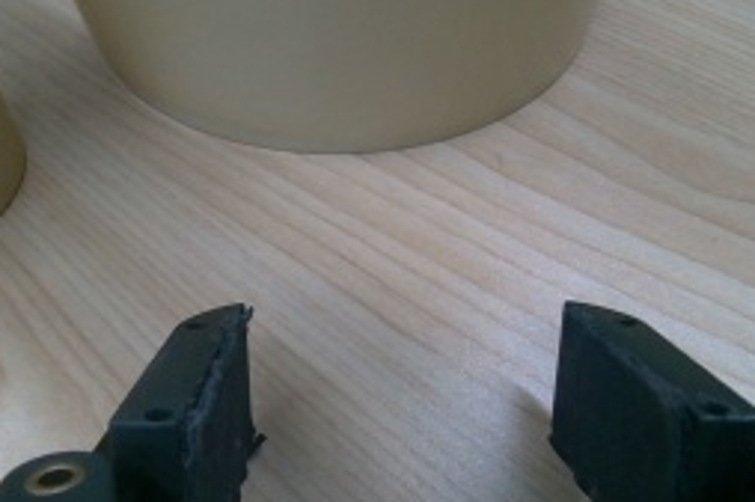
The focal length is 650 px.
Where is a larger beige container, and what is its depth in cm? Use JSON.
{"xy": [304, 49], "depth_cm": 12.1}
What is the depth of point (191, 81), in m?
0.135
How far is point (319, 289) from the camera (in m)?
0.124
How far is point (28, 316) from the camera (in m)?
0.121
